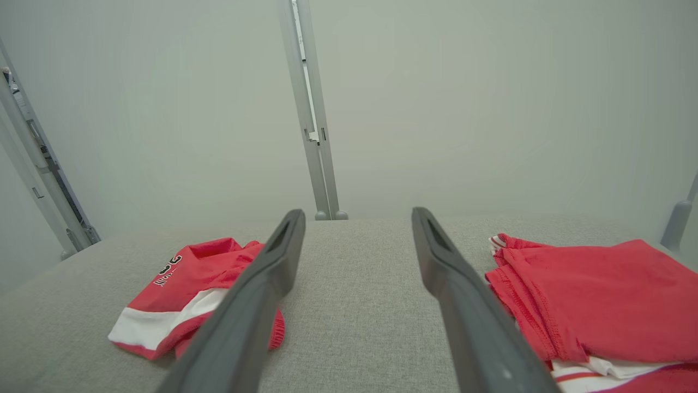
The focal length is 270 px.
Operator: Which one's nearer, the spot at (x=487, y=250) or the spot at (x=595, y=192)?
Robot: The spot at (x=487, y=250)
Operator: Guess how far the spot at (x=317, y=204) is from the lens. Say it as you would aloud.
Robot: Thirty-five inches
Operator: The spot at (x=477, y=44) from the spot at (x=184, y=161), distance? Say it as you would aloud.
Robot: Thirty-seven inches
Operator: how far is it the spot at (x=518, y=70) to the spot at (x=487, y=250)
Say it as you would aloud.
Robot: Twenty inches
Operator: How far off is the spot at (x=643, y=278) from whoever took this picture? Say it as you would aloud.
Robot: Ten inches
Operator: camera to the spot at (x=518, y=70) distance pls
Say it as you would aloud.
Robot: Twenty-five inches
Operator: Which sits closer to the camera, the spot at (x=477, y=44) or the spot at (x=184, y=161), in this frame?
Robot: The spot at (x=477, y=44)
